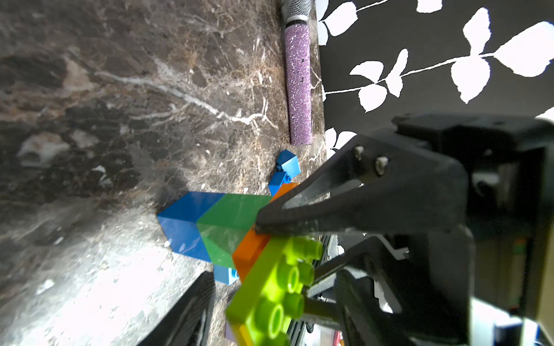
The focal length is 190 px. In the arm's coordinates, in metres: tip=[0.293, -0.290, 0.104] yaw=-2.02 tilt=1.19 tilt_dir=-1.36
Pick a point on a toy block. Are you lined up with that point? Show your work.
Toy block: pixel (230, 215)
Where the gripper would land if lowered vertically: (272, 277)
Offset right in the image: about 0.006 m (measured in the arm's xy plane; from this camera angle, the point appears left of the landing spot)
Offset up in the image: about 0.027 m
Image right, in the arm's axes = (cos(yaw), sin(yaw)) = (cos(-2.02), sin(-2.02)) = (-0.434, -0.901)
Image up, in the arm's axes = (-sin(yaw), cos(yaw)) = (0.901, -0.434)
Move = offset right * image right + offset up * image up = 0.006 * (-0.434, -0.901) + 0.027 * (0.901, -0.434) = (0.022, -0.017) m
New position = tip + move = (0.293, -0.290) + (0.022, -0.017) = (0.315, -0.307) m
Distance to move = sqrt(0.022^2 + (-0.017)^2) = 0.028 m
Lined up (within 0.02 m)? 0.028 >= 0.02, so no
